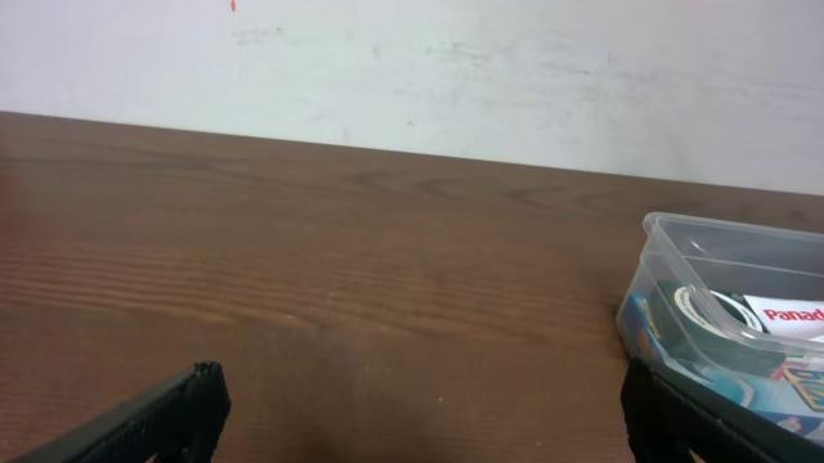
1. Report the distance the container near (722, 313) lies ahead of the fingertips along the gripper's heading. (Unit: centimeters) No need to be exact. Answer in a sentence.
The container near (722, 313) lies ahead of the gripper tips, along the gripper axis, by 12 cm.
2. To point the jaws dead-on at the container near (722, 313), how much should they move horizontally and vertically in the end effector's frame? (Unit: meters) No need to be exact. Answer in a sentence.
Move the gripper 0.18 m to the right and 0.07 m down.
